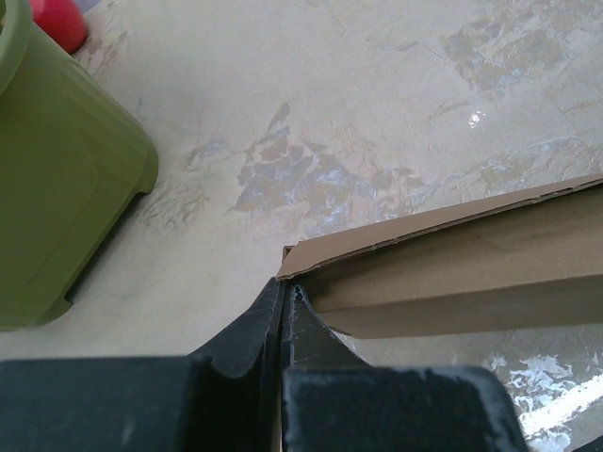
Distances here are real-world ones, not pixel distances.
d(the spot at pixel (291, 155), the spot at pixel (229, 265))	112 mm
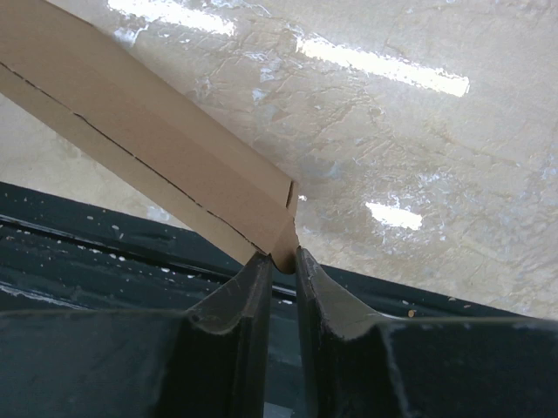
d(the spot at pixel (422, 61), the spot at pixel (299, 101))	92 mm
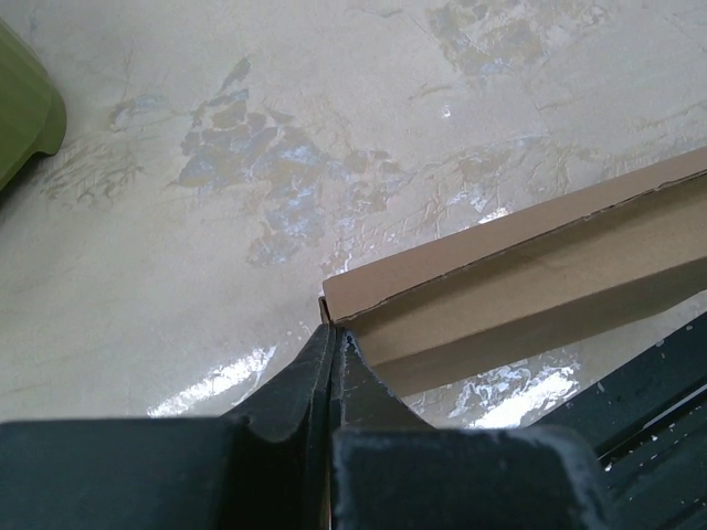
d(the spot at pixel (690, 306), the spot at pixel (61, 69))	501 mm
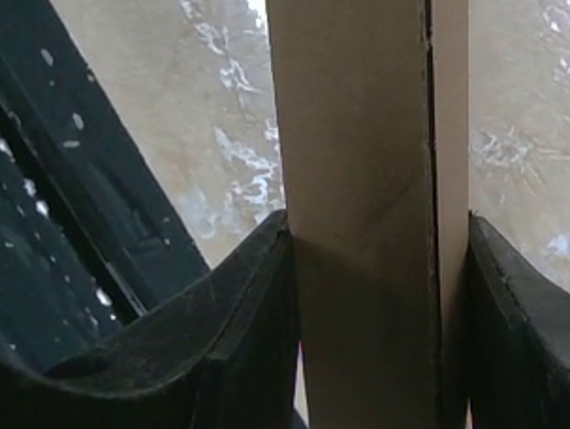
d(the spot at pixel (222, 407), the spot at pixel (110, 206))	218 mm
